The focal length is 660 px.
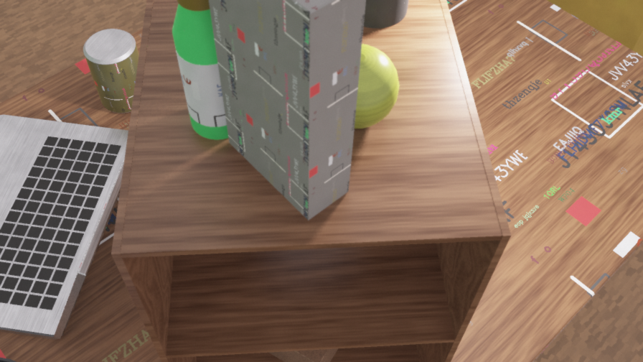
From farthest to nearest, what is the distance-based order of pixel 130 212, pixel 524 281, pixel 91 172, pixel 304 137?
pixel 91 172
pixel 524 281
pixel 130 212
pixel 304 137

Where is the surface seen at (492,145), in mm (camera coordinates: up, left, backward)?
(54, -258, -994)

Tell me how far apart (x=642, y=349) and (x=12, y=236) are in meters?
1.497

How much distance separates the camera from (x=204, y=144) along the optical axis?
506 millimetres

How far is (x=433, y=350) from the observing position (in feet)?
2.305

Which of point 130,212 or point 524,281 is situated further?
point 524,281

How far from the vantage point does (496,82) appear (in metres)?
1.073

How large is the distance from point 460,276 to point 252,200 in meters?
0.213

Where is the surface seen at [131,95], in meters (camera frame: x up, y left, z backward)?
(0.129, 0.285, -0.991)

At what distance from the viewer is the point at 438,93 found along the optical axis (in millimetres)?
543

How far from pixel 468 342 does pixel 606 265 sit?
0.740 feet

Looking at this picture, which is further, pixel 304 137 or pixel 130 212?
pixel 130 212

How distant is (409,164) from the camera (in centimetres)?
49.9

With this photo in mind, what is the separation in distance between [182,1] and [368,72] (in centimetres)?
13.9

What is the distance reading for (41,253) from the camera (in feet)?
2.808

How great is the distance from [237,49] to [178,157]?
0.127 m

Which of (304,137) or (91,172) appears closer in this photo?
(304,137)

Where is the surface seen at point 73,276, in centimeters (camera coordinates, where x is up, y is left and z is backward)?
(-12.1, 31.4, -83.7)

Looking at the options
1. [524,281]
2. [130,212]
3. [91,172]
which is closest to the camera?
[130,212]

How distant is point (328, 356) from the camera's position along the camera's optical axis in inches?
29.75

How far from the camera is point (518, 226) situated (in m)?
0.909

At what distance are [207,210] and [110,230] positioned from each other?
471 mm

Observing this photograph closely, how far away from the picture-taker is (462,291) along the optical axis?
576 mm
